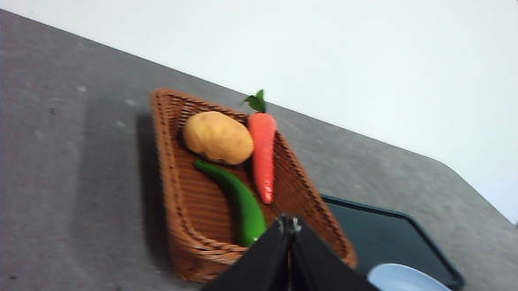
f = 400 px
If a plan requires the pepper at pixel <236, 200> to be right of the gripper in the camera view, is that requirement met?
no
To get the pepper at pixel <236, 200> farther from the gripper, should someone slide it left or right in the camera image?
left
